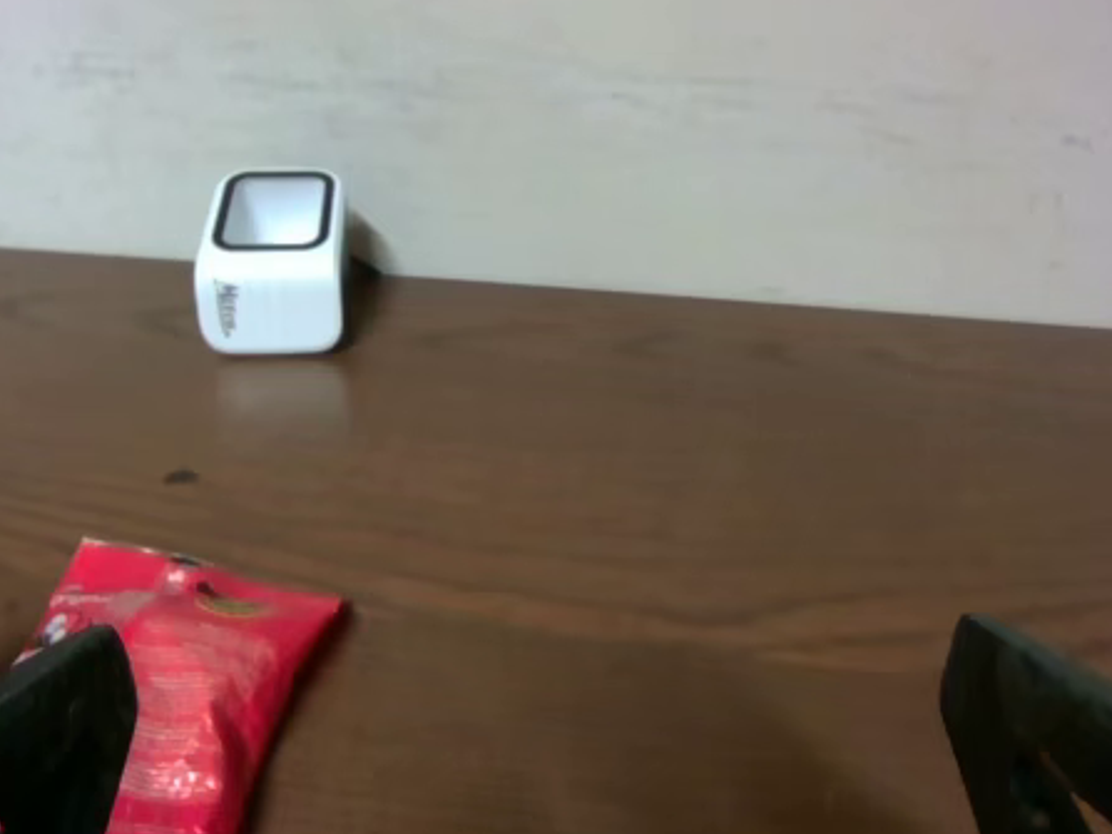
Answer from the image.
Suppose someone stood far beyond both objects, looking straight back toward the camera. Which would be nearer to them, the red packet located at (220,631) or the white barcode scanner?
the white barcode scanner
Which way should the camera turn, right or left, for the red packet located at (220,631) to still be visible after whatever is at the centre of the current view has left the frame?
left
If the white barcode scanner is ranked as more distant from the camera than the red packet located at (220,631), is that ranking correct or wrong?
correct
